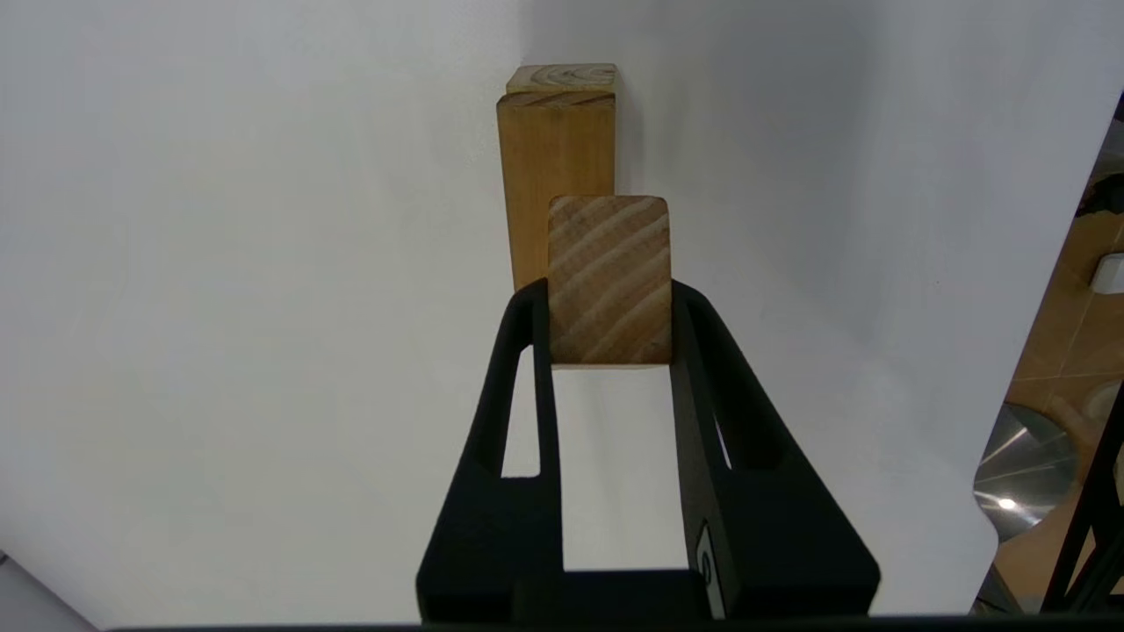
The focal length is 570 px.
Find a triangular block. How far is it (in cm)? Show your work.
Pixel: (609, 278)
Endpoints: (608, 197), (608, 365)
Span in pixels = 365 - 197 = 168 px
Real span ~ 3.4 cm
Depth = focal length * real span / span in pixels = 570 * 3.4 / 168 = 11.5 cm
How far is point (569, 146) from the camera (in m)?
0.14
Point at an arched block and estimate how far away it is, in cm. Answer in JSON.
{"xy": [563, 77], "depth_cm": 15.7}
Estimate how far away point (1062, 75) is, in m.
0.17
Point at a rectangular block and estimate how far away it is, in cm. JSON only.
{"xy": [555, 175], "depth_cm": 14.6}
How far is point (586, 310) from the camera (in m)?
0.11
